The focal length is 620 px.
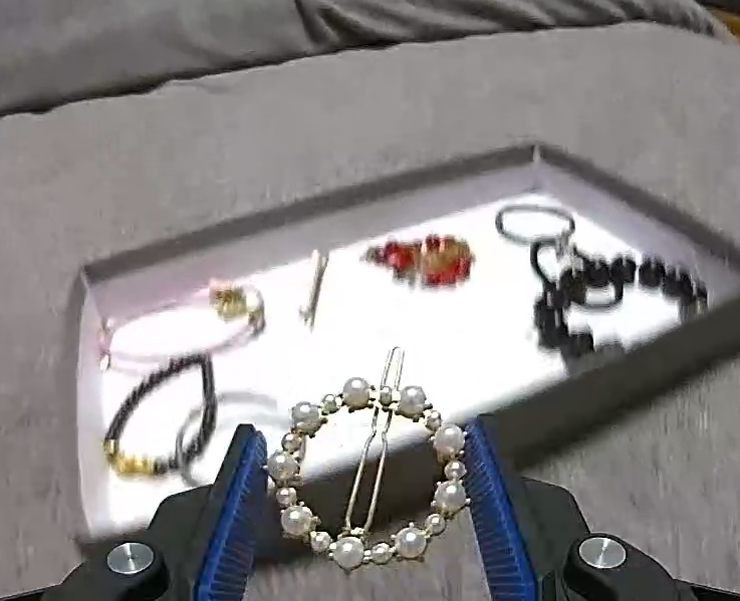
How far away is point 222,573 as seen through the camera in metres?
0.08

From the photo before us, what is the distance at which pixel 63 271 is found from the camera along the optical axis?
0.36 meters

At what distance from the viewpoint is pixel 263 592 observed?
0.564ft

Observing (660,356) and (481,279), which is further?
(481,279)

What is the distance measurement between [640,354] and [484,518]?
0.13m

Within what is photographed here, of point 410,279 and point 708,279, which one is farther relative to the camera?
point 410,279

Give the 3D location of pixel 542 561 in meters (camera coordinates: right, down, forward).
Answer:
(0.024, 0.037, 0.080)

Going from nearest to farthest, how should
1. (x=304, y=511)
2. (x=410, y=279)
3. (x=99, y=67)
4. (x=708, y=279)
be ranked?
1. (x=304, y=511)
2. (x=708, y=279)
3. (x=410, y=279)
4. (x=99, y=67)

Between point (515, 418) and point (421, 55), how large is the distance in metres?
0.66

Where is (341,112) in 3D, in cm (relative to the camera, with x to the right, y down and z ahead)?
(-2.7, -18.0, 57.4)

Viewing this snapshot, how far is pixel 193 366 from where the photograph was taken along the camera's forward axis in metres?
0.28

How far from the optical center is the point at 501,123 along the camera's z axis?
1.719ft

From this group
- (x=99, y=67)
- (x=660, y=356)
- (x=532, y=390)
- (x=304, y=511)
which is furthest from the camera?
(x=99, y=67)

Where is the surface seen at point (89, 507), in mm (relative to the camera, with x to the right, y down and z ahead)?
(-94, 70, 185)

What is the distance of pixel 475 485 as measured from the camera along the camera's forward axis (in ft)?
0.36

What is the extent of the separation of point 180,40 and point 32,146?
263 mm

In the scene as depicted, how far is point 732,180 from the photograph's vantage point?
39.1 centimetres

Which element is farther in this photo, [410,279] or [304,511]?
[410,279]

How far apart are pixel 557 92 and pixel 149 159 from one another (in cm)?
40.8

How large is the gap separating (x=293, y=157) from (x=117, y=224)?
153 mm

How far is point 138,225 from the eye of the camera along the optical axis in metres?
0.41

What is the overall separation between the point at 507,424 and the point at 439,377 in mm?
68

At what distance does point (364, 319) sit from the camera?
0.30 metres
